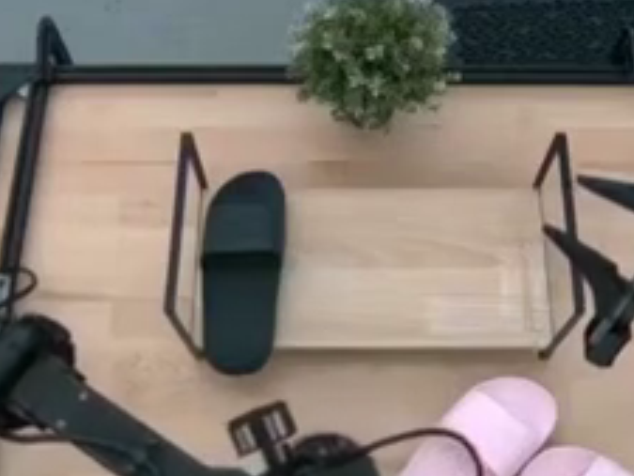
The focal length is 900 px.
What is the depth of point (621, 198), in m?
0.648
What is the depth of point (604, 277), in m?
0.662
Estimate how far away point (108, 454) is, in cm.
62.2
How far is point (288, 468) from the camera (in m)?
0.784
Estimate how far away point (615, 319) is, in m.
0.677
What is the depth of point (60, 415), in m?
0.632
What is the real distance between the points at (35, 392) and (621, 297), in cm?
42.5
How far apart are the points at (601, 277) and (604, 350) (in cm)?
5.4
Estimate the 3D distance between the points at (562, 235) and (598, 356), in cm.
9.3
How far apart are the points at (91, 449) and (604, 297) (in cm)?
38.2
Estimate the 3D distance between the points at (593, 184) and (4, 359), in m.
0.467
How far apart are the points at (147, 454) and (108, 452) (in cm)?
2.8
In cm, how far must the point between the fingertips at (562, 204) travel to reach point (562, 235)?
2.3
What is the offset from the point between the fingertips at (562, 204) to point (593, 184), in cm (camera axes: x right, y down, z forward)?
1.9, -1.4, -1.5
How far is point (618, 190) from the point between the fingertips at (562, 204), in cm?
4.2
